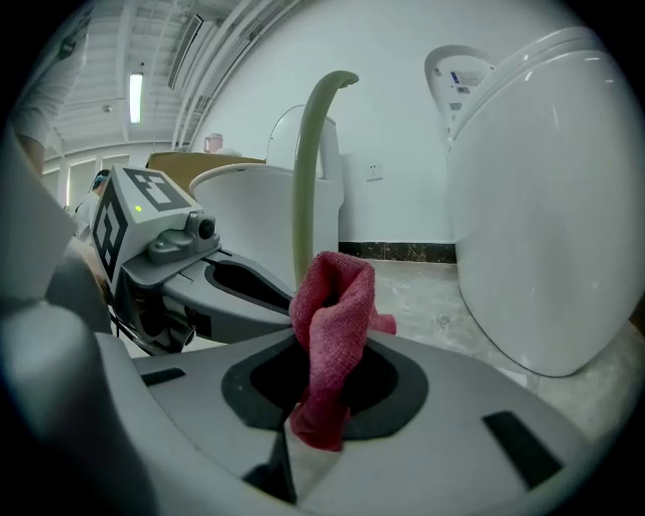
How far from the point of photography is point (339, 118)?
68.8 centimetres

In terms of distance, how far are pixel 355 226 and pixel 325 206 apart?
27.9 cm

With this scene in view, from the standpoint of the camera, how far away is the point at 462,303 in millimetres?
316

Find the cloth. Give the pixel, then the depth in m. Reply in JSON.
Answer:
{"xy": [333, 339], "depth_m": 0.062}

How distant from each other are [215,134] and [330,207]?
2.925 feet

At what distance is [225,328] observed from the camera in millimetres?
85

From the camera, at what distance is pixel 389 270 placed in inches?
24.82

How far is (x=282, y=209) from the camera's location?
43.4cm

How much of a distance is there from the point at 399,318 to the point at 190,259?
0.394 m

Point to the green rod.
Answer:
(303, 182)

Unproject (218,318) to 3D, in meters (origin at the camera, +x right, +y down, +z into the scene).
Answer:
(-0.070, 0.043, 0.082)

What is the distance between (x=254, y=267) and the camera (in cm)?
16.0

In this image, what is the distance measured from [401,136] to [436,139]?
0.524 feet

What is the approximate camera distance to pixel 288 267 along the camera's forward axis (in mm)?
493

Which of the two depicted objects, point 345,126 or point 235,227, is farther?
point 345,126

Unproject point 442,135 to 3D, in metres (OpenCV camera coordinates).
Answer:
(0.500, -0.504, 0.453)

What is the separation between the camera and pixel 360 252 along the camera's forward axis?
0.840 meters

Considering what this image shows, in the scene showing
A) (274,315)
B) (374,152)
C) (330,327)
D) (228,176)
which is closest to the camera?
(330,327)

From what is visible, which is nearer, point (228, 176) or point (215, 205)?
point (228, 176)
